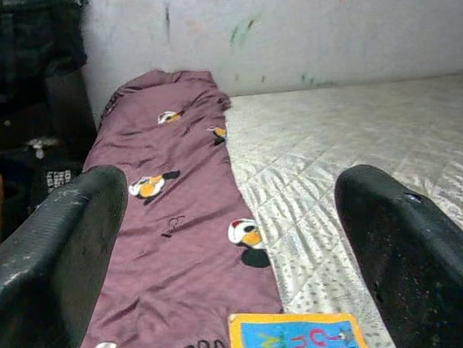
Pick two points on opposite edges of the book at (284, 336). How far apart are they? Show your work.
Real size ≈ 17.7 cm
Edge pixels: (229, 336), (363, 336)
Size in pixels = 363 - 229 = 134 px
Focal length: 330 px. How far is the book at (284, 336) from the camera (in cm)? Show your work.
Depth = focal length × real size / size in pixels = 330 × 17.7 / 134 = 43.6 cm
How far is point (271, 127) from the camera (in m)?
1.10
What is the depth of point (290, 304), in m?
0.50
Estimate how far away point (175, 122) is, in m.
1.11
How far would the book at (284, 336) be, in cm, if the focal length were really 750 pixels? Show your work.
Depth = focal length × real size / size in pixels = 750 × 17.7 / 134 = 99.1 cm
